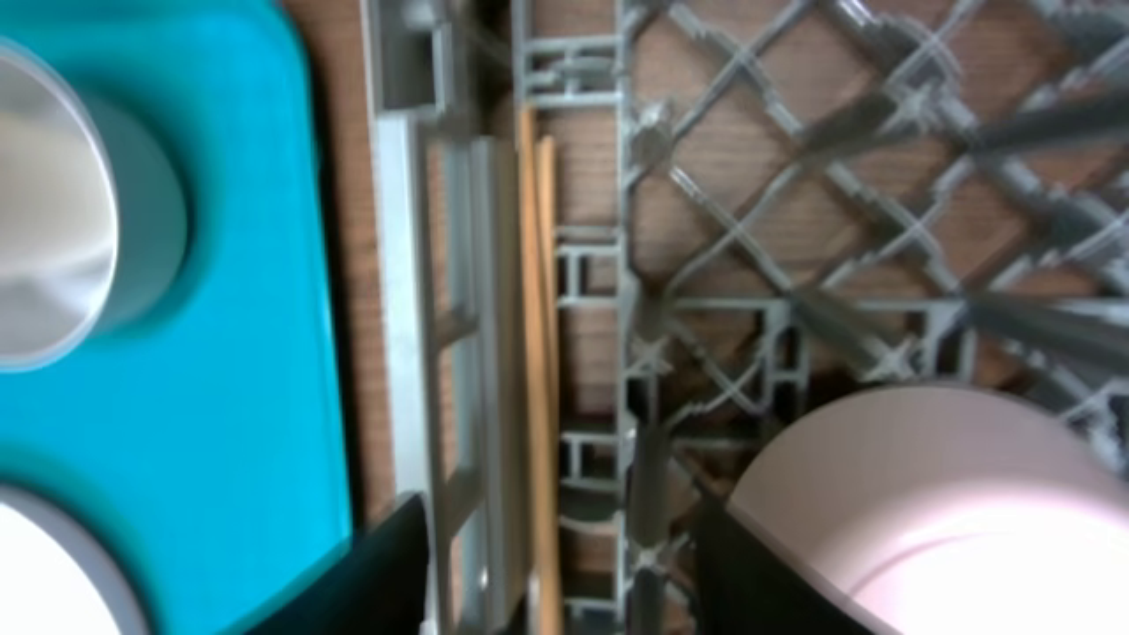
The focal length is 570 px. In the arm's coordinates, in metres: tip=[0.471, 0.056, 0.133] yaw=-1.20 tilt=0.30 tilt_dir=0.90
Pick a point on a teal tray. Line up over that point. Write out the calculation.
Teal tray: pixel (170, 433)
Going straight down, the gripper lands at: (613, 351)
Error right in the image ≈ -0.211 m
Error up in the image ≈ -0.051 m
Image right, in the arm's axes = (cos(yaw), sin(yaw)) = (cos(-1.20), sin(-1.20)) = (0.362, -0.932)
Image up, in the arm's axes = (-sin(yaw), cos(yaw)) = (0.932, 0.362)
Move = error right * image right + error up * image up = -0.211 * (0.362, -0.932) + (-0.051) * (0.932, 0.362) = (-0.124, 0.178) m
New position = tip + move = (0.471, 0.056) + (-0.124, 0.178) = (0.347, 0.234) m
Distance to move = sqrt((-0.124)^2 + 0.178^2) = 0.217 m
Already lined up (within 0.02 m)? 0.217 >= 0.02, so no
